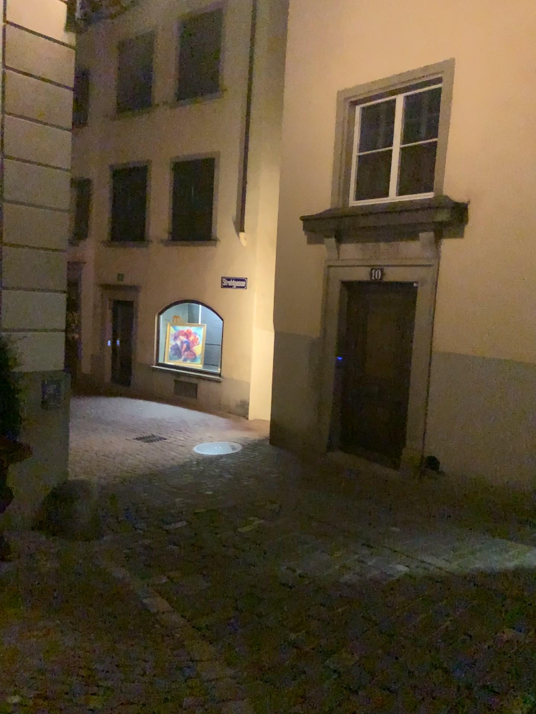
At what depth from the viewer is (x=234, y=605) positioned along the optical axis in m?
3.63

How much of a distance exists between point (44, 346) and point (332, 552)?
2.74m

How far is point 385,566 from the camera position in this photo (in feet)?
14.1

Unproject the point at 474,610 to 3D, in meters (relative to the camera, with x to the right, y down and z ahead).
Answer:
(1.27, 1.61, 3.64)

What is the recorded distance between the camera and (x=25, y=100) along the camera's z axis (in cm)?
444

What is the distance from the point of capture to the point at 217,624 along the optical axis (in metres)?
3.38

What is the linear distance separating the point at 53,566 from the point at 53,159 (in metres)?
2.99

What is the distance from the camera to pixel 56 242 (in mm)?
4625

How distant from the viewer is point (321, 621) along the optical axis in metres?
3.45

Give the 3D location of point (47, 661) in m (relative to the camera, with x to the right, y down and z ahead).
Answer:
(-1.04, 1.47, 2.81)

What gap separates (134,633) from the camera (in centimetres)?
319

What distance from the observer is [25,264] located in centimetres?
448

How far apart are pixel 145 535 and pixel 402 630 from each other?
2219mm

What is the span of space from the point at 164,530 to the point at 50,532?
0.89 metres

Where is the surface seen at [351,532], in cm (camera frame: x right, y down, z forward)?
(71, 154, 499)

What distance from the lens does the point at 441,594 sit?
3.86 metres
